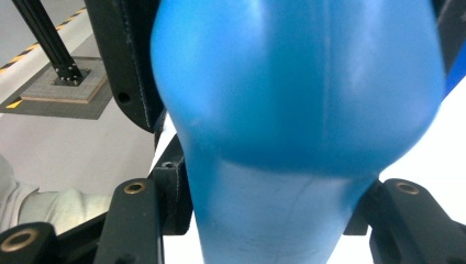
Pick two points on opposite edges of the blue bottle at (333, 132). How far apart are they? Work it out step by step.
Real size ≈ 4.8 cm
Edges: (178, 132), (422, 132)
Size in pixels = 422 − 178 = 244 px
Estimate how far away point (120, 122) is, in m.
1.238
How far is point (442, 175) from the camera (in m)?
0.284
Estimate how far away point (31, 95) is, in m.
1.366
